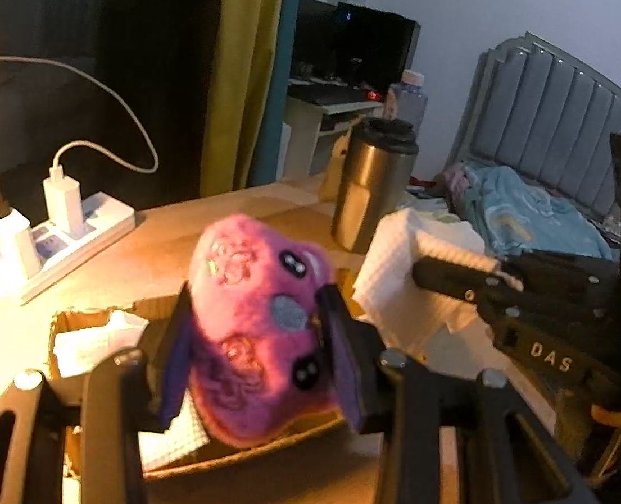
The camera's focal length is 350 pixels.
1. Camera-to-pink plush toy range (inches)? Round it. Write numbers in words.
four inches
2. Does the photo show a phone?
no
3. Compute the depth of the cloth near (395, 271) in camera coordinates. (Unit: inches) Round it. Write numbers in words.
seven inches
